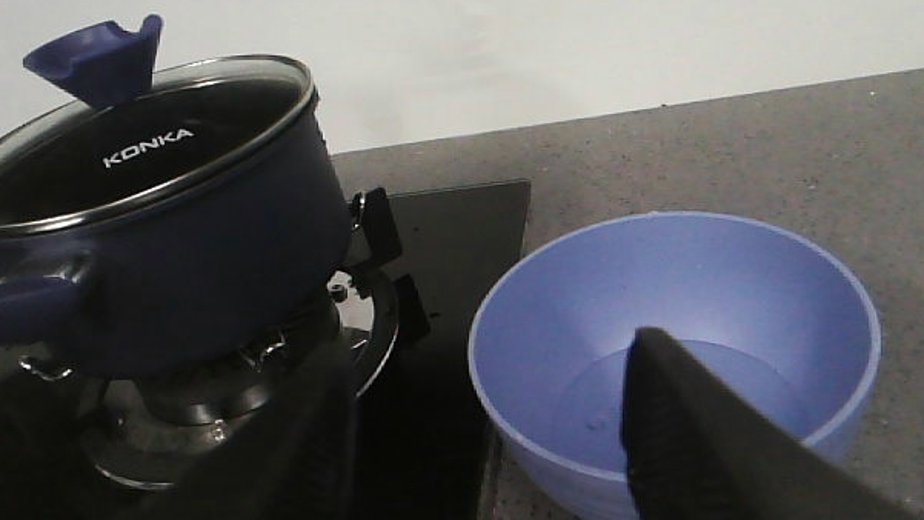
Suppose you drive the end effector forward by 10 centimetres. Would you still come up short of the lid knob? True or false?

True

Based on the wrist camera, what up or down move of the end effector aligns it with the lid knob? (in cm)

up 0.1

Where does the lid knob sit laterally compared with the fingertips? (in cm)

left 17.6

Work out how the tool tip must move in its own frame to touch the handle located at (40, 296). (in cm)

left 16.1 / down 6.3 / forward 14.6

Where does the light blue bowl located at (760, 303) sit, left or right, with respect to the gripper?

right

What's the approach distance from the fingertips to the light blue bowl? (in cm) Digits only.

19.4

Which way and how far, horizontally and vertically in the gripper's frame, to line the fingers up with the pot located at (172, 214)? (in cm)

left 12.6 / down 4.7

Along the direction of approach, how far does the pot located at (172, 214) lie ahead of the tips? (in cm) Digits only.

18.3

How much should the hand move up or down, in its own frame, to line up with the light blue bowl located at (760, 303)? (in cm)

down 9.6

